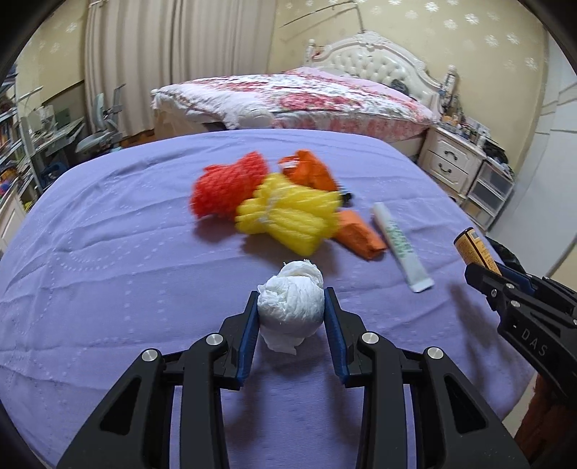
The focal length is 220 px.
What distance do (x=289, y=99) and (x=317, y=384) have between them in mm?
772

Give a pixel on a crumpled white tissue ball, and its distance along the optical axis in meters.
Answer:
(290, 307), 0.098 meters

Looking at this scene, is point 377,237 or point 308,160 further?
point 308,160

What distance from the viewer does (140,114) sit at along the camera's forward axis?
182.8cm

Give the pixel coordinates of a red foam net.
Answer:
[227,188]

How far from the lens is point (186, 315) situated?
129 millimetres

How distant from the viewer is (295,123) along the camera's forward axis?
629mm

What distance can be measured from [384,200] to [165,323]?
25.3 cm

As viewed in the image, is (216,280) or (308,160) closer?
(216,280)

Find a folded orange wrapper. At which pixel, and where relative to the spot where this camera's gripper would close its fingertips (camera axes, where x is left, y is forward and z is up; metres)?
(361, 235), offset (-0.058, 0.048, 0.041)

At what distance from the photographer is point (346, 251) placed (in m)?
0.184

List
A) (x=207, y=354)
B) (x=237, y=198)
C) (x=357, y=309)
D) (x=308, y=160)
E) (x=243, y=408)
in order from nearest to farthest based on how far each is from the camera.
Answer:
(x=207, y=354) → (x=243, y=408) → (x=357, y=309) → (x=237, y=198) → (x=308, y=160)

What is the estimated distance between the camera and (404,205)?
244mm

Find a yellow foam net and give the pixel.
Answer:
(289, 220)

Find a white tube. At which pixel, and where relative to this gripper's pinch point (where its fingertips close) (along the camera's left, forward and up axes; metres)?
(400, 245), offset (-0.097, 0.048, 0.032)

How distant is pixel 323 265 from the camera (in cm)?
17.0

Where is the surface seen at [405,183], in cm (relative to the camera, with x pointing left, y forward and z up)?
(-16.6, 28.7, 8.7)

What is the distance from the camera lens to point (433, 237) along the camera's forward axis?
20.7 cm

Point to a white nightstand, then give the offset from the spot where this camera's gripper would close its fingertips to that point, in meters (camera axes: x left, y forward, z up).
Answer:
(451, 159), offset (-1.272, 1.203, 0.695)

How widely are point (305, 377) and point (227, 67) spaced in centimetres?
318.6

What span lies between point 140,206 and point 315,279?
207 millimetres

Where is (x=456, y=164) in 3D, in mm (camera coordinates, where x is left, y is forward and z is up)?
(-1310, 1315, 618)

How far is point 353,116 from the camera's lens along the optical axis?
787 millimetres
